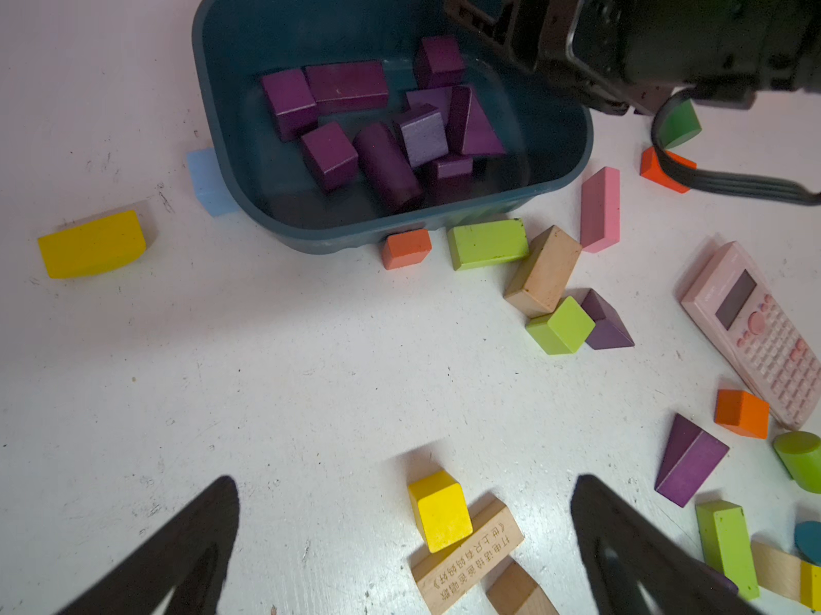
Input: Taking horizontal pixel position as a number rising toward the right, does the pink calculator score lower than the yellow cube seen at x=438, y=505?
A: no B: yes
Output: A: no
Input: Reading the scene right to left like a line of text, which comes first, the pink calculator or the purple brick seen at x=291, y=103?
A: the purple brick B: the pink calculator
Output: B: the pink calculator
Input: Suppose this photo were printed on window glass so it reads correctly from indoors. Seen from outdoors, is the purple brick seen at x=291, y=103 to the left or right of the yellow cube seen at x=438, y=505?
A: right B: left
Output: A: right
